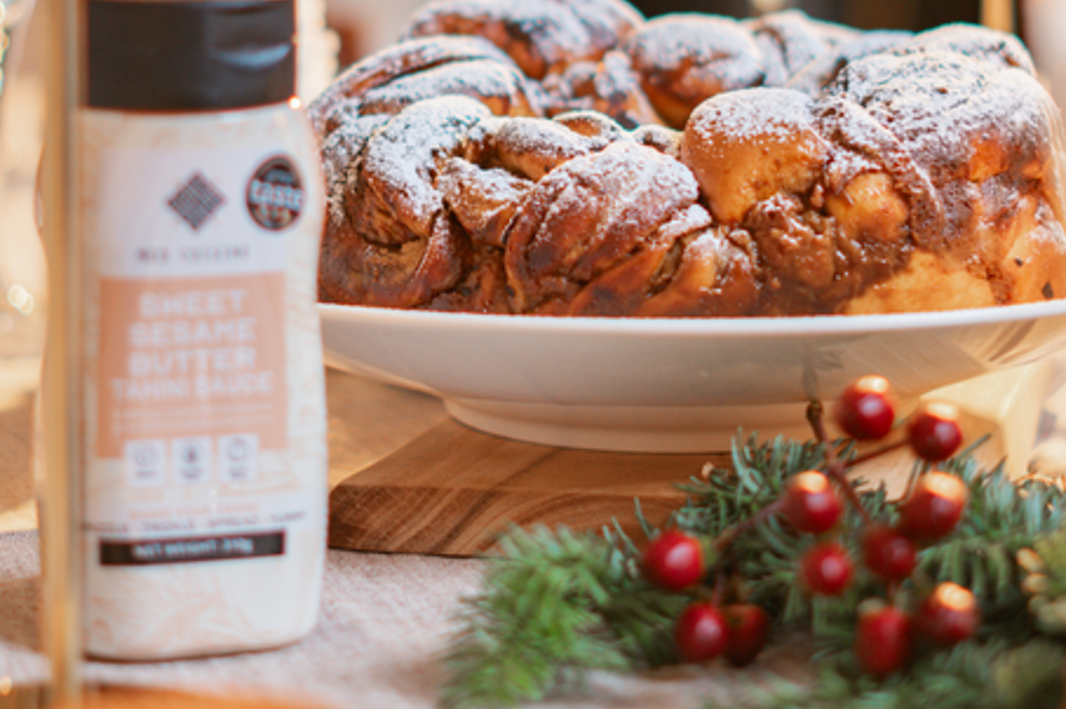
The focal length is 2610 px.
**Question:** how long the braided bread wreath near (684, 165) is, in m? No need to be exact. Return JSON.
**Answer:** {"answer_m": 0.22}

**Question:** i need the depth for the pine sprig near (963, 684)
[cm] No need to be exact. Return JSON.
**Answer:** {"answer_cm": 63}

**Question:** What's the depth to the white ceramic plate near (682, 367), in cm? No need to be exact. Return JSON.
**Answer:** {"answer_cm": 75}

